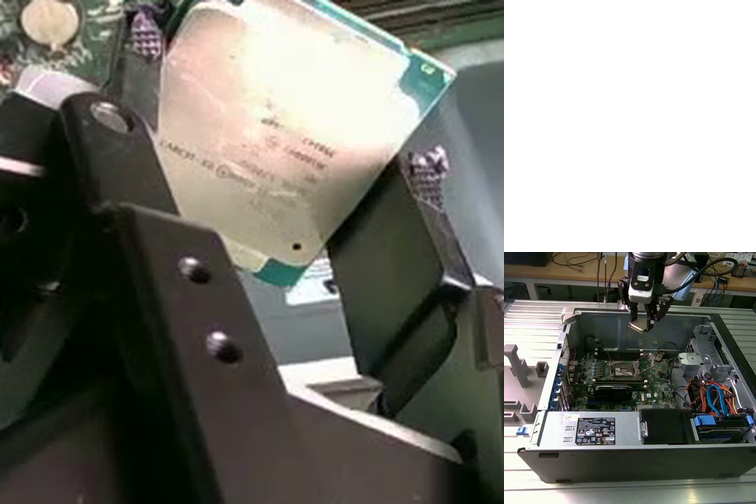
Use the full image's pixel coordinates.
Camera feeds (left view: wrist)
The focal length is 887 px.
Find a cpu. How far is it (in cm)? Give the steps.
Location: (280, 116)
Edges: (164, 60), (371, 183)
Apparent size = sqrt((371 - 164)**2 + (183 - 60)**2) = 241 px
Real size ~ 4.2 cm
Distance from the camera = focal length * real size / apparent size = 887 * 4.2 / 241 = 15.5 cm
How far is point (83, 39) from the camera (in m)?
0.32
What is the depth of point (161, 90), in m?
0.14
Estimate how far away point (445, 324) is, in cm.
12.5
